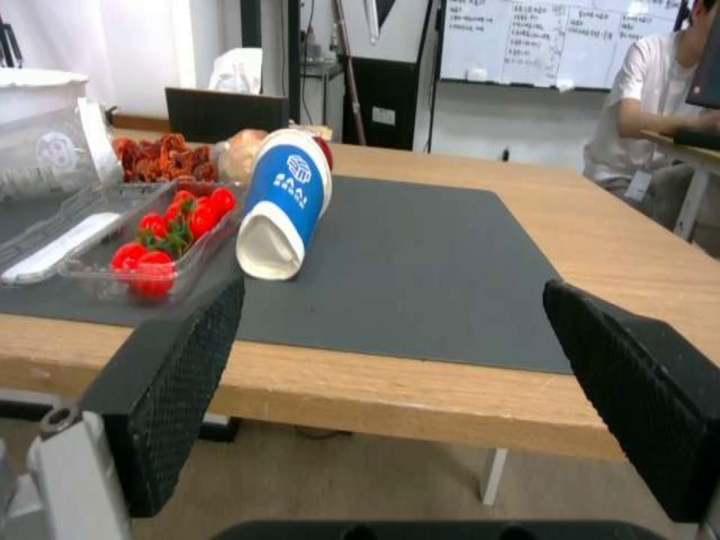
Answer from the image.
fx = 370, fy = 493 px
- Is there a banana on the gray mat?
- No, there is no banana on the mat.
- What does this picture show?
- A gripper's two black fingers reach toward a wooden table with a dark gray mat, where a crumpled paper cup and a clear tray of small red tomatoes sit.
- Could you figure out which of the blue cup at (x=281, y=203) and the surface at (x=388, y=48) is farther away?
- the surface at (x=388, y=48)
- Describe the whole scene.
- A light wooden table with a dark gray mat holds a few items grouped toward the left, including clear plastic packaging, red tomatoes and a dented cup, while much of the mat is bare. Behind the table there is a whiteboard covered in writing, and a person in a light shirt sits at the right. Two black gripper fingers frame the view from either side.
